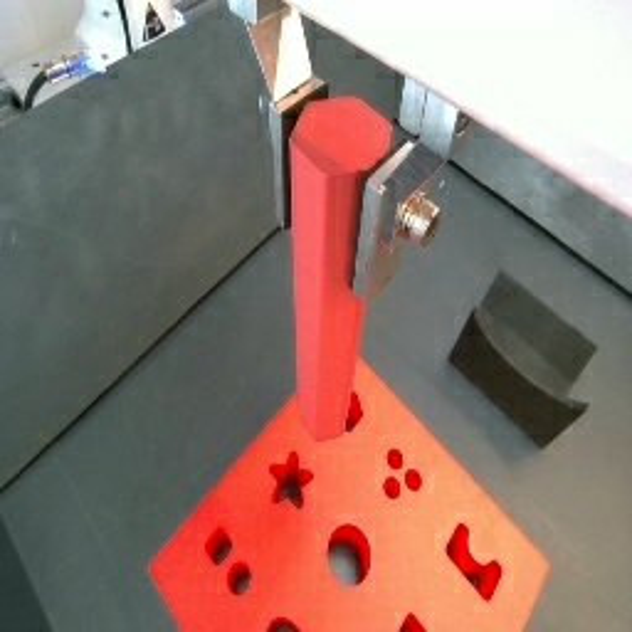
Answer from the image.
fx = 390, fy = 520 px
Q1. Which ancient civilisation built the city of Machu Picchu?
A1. The Inca

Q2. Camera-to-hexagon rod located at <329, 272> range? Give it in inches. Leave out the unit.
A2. 5.6

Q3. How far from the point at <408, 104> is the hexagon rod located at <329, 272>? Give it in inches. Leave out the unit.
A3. 2.0

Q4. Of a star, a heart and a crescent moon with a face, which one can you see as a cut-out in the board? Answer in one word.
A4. Star

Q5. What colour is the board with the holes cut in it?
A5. The board with the holes is red-orange.

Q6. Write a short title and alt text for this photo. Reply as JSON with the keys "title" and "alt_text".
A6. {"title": "Peg Above the Shape Board", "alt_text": "A gripper holds a long six-sided peg upright over a board with variously shaped holes, with a dark curved block lying nearby."}

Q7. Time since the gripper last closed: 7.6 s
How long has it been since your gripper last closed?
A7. It has been 7.6 seconds since my gripper last closed.

